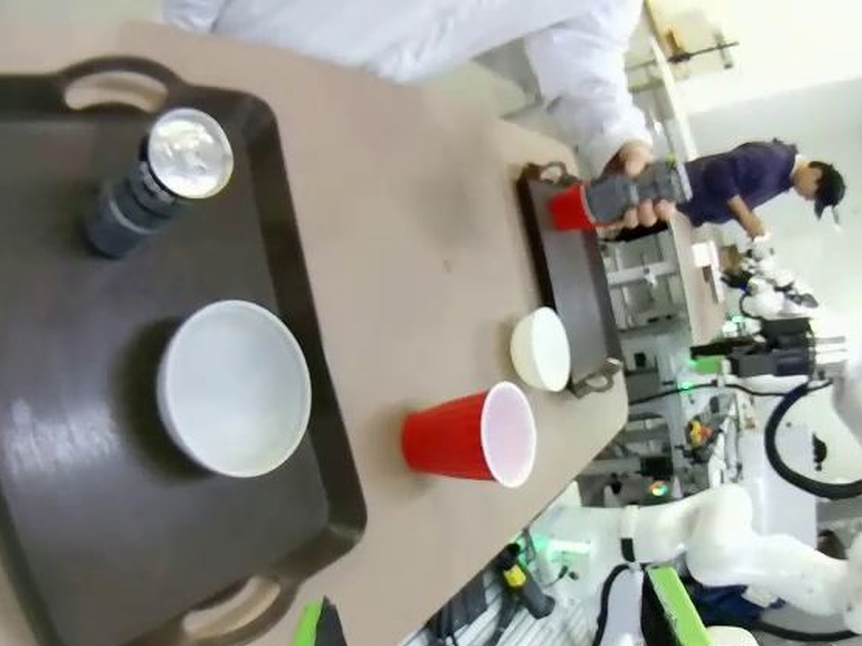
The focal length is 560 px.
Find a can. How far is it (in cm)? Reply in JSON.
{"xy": [182, 166], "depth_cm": 24.4}
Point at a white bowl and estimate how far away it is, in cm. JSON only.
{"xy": [234, 386], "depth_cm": 36.8}
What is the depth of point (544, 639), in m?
1.038
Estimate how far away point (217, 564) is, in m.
0.356
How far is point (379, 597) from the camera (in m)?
0.491
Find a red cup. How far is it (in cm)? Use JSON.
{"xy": [475, 437], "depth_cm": 48.7}
